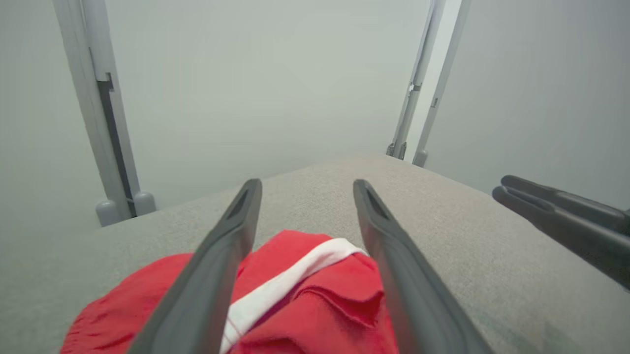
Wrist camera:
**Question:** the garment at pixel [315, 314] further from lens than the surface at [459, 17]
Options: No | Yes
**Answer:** No

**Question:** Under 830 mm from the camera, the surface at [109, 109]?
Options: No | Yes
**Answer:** Yes

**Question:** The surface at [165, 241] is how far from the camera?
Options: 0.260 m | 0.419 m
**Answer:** 0.260 m

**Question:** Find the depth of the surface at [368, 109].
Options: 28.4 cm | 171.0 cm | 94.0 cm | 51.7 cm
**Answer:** 94.0 cm

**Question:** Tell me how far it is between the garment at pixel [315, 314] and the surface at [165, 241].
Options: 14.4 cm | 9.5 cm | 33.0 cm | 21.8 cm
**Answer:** 21.8 cm

